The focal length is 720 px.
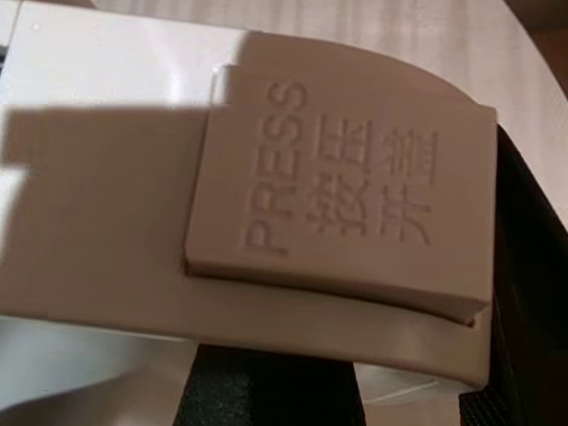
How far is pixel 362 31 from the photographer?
0.262 metres

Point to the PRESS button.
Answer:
(335, 183)

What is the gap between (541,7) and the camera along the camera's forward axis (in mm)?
645

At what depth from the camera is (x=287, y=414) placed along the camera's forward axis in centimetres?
7.7

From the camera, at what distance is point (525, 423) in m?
0.072
